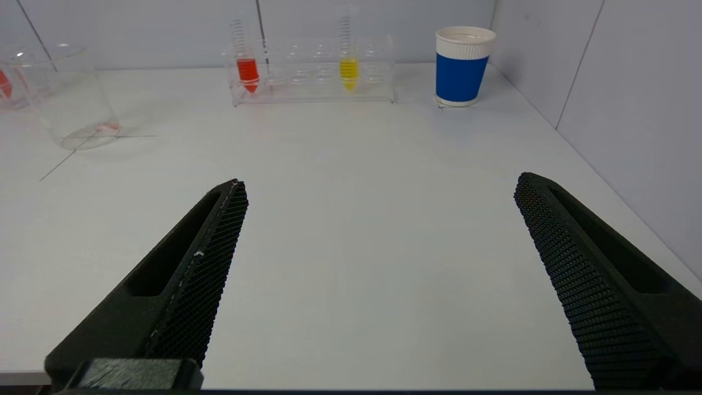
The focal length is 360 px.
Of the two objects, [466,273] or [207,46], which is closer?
[466,273]

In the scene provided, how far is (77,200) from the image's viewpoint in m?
0.352

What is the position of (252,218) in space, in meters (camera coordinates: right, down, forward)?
(-0.093, 0.015, 0.326)

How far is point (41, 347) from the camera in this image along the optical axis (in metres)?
0.230

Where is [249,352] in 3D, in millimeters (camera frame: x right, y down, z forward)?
(-66, 95, 225)

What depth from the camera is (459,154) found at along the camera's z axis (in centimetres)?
40.3

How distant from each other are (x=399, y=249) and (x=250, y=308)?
0.401 ft

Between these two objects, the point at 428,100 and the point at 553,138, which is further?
the point at 428,100

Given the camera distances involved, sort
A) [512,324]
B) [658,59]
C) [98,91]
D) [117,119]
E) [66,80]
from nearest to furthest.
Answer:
[512,324]
[658,59]
[66,80]
[98,91]
[117,119]

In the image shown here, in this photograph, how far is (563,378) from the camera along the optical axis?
207mm

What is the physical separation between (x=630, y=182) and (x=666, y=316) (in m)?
0.322

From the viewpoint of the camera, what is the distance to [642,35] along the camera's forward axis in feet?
1.000

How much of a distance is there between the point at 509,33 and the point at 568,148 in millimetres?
260

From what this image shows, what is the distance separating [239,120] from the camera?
1.581 ft

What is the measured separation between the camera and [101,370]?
2.34 inches

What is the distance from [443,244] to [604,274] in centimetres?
21.7

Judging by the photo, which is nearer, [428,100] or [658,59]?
[658,59]

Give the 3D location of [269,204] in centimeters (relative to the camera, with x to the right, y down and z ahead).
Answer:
(-8.1, 0.2, 34.1)

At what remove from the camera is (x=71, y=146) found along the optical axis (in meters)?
0.424

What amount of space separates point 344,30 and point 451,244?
1.563 feet

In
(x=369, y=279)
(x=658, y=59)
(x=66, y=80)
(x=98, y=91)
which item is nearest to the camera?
(x=369, y=279)

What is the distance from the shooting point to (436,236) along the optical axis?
303mm

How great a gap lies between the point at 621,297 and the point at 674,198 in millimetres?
285
